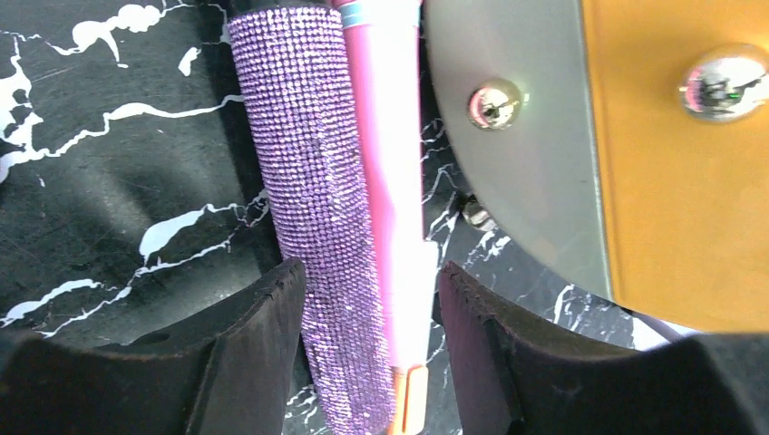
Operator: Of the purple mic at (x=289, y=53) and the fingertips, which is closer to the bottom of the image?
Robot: The fingertips
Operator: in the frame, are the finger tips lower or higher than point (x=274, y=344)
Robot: Higher
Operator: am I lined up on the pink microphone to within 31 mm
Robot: No
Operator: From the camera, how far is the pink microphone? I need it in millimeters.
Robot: 154
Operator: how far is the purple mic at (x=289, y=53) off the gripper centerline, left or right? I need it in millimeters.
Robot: left 26
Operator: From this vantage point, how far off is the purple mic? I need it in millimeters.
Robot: 127
